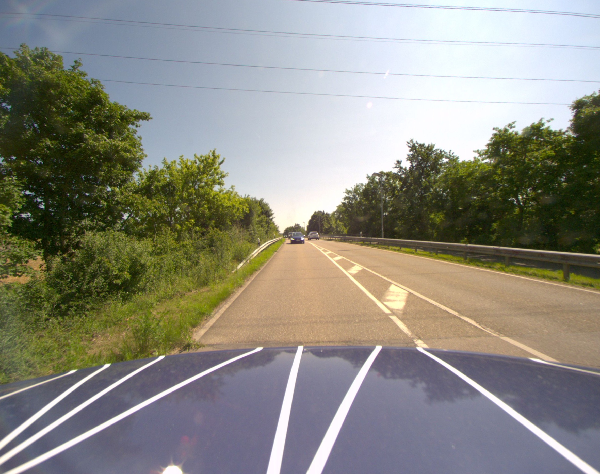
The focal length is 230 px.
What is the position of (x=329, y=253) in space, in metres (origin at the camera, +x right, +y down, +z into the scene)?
(2.18, 1.19, 16.84)

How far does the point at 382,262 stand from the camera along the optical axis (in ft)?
38.2

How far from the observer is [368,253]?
16.1 m

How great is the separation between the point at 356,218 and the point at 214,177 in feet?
97.3

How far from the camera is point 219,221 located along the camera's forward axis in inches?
557

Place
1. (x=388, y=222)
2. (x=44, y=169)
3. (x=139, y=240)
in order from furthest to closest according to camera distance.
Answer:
(x=388, y=222)
(x=139, y=240)
(x=44, y=169)

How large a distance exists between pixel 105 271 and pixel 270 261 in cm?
808

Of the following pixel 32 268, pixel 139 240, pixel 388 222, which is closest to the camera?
pixel 32 268

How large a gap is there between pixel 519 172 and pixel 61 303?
58.3 feet

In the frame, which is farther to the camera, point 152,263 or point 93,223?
point 93,223

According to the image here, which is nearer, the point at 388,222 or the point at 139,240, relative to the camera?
the point at 139,240

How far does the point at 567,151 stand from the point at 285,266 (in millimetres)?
13350

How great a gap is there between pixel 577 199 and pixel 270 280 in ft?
43.4

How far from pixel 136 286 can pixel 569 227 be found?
16.8 meters

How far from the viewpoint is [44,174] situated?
19.3 ft

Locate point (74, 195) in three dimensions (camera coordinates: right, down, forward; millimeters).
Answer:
(-8191, -1514, 8417)

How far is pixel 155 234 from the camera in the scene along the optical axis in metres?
12.8

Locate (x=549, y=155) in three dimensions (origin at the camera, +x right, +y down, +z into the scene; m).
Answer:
(12.79, -4.18, 11.64)

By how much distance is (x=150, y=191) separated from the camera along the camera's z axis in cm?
938

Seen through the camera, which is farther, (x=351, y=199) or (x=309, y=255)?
(x=351, y=199)

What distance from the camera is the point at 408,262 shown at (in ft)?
37.2

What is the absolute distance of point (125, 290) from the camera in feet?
17.5

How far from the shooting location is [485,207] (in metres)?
16.5
